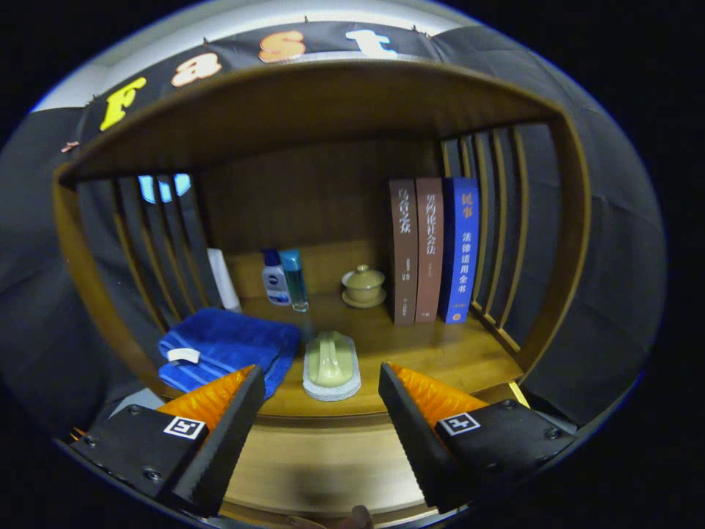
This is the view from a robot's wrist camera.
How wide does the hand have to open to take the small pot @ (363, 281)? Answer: roughly 6.9 centimeters
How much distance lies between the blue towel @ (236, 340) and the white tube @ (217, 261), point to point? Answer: roughly 21.0 centimeters
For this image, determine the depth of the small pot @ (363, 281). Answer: roughly 43.8 centimeters
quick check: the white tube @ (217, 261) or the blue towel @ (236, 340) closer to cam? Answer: the blue towel
